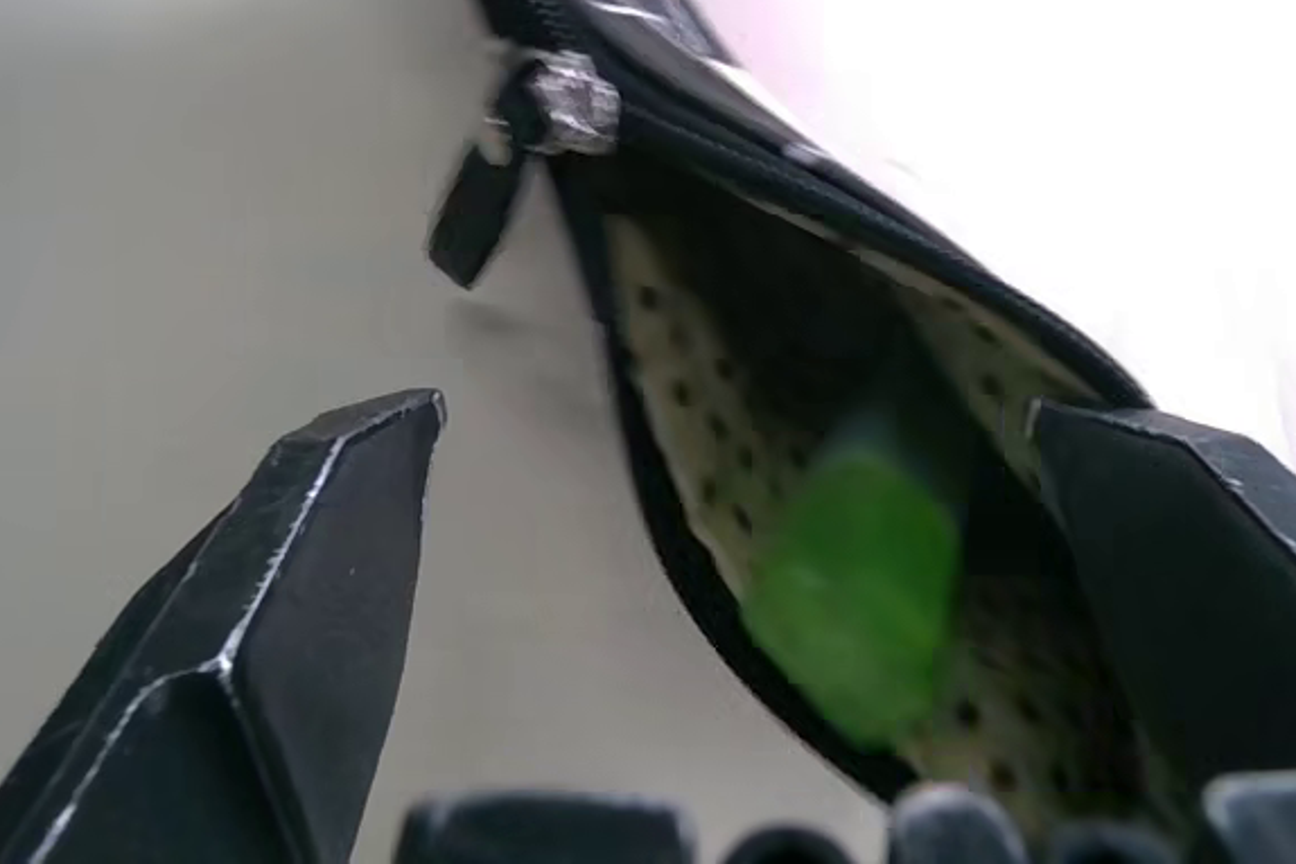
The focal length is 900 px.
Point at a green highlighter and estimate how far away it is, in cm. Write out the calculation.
Location: (847, 598)
Opposite edges: (780, 523), (961, 564)
Size in pixels = √((961 - 780)² + (564 - 523)²) = 186 px
Actual size ≈ 2.4 cm
Distance = focal length · actual size / size in pixels = 900 · 2.4 / 186 = 11.6 cm
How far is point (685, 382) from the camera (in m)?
0.13
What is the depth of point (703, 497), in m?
0.13
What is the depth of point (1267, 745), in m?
0.06
